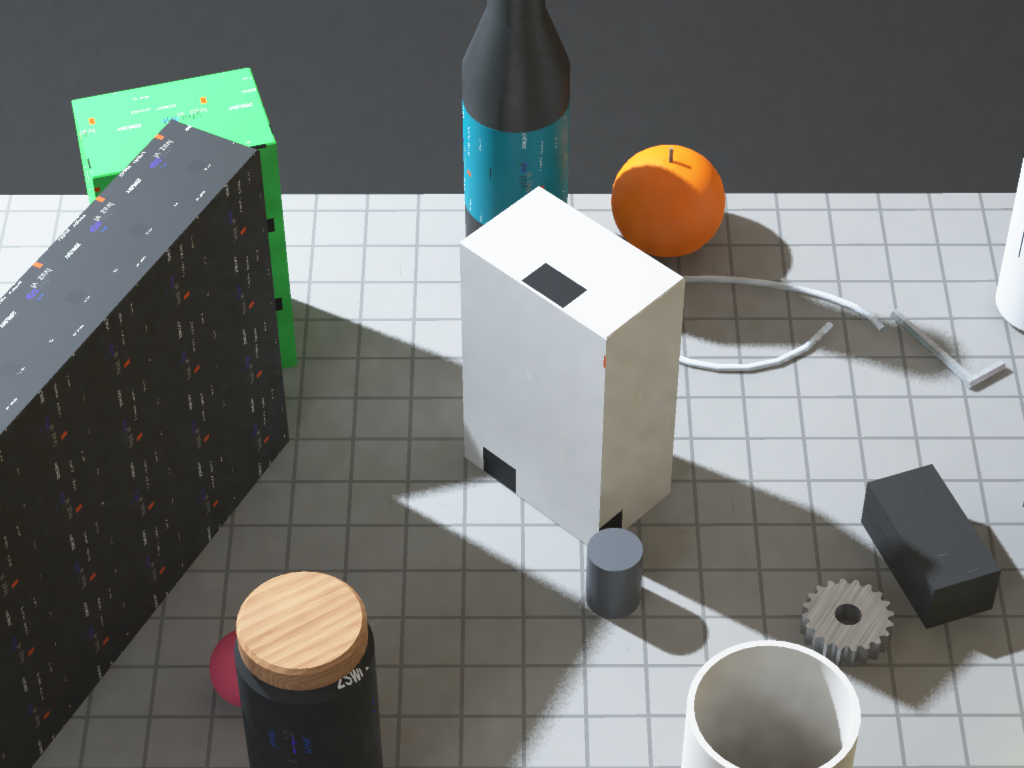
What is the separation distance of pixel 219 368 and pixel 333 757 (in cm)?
22.9

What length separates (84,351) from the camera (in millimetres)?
1080

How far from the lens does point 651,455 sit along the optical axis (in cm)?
125.4

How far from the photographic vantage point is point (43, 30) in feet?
8.463

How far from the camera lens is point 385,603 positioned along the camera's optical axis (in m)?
1.245

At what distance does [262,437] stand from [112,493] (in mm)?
149

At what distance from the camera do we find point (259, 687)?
41.43 inches

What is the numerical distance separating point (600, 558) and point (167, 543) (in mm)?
221

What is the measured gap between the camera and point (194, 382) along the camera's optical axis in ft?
3.908

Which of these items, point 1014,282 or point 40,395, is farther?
point 1014,282

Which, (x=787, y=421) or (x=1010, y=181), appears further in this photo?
(x=1010, y=181)

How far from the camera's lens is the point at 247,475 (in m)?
1.287

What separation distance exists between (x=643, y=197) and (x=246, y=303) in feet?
0.910

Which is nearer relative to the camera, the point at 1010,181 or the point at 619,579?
the point at 619,579

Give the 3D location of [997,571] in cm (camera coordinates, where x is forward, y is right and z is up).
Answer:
(121.8, 24.6, -9.5)

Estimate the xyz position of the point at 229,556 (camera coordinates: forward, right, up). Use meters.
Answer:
(1.266, -0.149, -0.091)

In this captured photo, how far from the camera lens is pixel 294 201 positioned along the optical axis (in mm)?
1457

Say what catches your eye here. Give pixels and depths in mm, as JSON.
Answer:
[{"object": "hex key", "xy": [944, 356], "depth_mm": 1359}, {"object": "box", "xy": [569, 364], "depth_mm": 1186}]
